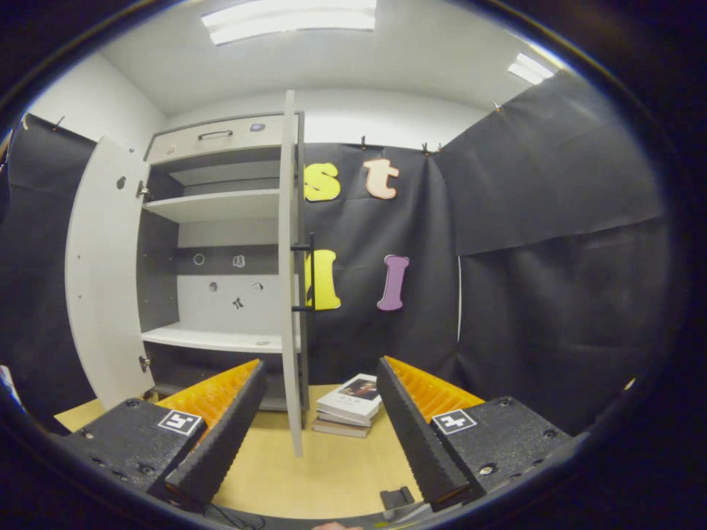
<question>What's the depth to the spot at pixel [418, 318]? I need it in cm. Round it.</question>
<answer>Roughly 111 cm</answer>
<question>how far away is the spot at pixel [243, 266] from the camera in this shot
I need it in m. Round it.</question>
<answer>Roughly 0.77 m</answer>
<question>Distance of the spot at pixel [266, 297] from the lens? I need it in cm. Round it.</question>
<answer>Roughly 78 cm</answer>
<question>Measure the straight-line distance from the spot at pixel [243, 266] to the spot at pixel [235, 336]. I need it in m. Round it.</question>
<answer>Roughly 0.30 m</answer>
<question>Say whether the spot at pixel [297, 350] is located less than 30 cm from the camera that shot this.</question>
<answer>No</answer>
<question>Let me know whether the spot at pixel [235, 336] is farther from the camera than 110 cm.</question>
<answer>No</answer>
